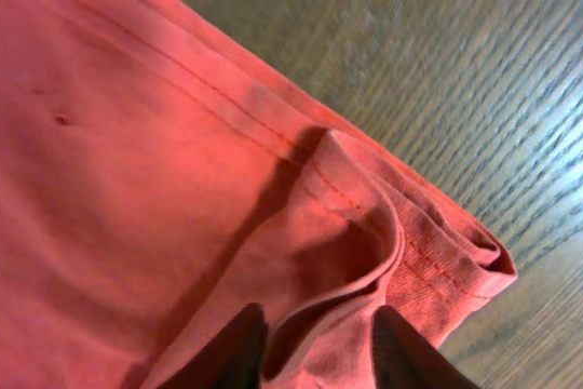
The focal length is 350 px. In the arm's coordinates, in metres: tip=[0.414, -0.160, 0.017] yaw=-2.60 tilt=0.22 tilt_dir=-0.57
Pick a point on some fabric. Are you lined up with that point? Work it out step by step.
Fabric: at (187, 198)
Where the gripper would land: (316, 321)
Error right in the image ≈ -0.044 m
Error up in the image ≈ 0.029 m
Image right, in the arm's axes = (cos(yaw), sin(yaw)) = (cos(-2.60), sin(-2.60)) = (-0.857, -0.516)
Image up, in the arm's axes = (-sin(yaw), cos(yaw)) = (0.516, -0.857)
Move = error right * image right + error up * image up = -0.044 * (-0.857, -0.516) + 0.029 * (0.516, -0.857) = (0.053, -0.002) m
Target = tip + move = (0.414, -0.160) + (0.053, -0.002) = (0.467, -0.162) m
Distance to move = sqrt(0.053^2 + (-0.002)^2) = 0.053 m
Lined up (within 0.02 m)? 0.053 >= 0.02, so no
